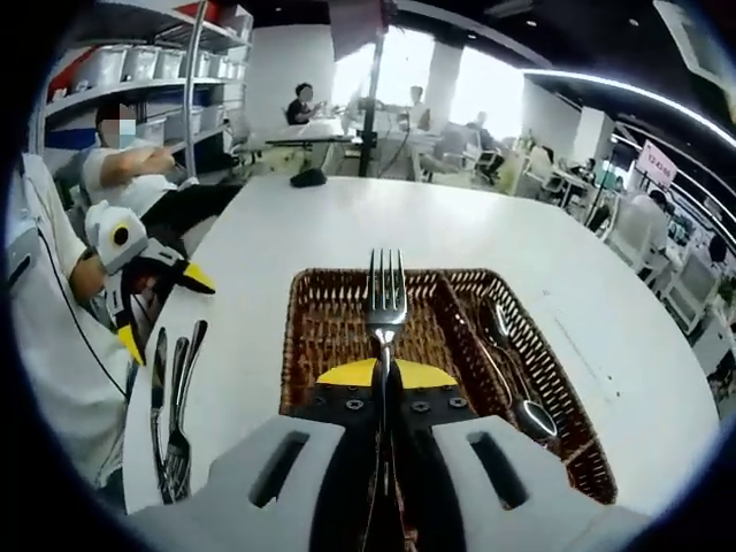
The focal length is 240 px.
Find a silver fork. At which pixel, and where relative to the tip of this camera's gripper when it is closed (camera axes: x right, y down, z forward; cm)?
[385, 301], offset (-0.9, -2.5, 2.8)

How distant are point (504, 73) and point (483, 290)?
4.967 metres

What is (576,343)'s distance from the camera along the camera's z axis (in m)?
0.259

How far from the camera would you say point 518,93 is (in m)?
3.368

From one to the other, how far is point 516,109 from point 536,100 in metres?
0.589

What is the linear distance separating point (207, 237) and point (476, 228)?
54.5 centimetres

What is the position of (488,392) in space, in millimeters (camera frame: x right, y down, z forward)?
(92, 119, 171)

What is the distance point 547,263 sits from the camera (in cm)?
43.6

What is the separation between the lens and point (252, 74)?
2.604 metres

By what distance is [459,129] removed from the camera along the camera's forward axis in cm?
301.4

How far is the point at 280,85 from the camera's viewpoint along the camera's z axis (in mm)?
2953

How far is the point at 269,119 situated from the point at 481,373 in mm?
4243

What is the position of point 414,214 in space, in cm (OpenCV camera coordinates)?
(7.1, -8.7, 52.0)

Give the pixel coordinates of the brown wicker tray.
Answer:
(297, 345)

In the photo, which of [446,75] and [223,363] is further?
[446,75]

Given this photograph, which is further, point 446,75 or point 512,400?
point 446,75

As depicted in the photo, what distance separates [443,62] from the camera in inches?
122.87

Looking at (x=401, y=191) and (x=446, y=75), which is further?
(x=446, y=75)

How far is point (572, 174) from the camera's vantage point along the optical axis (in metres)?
2.689
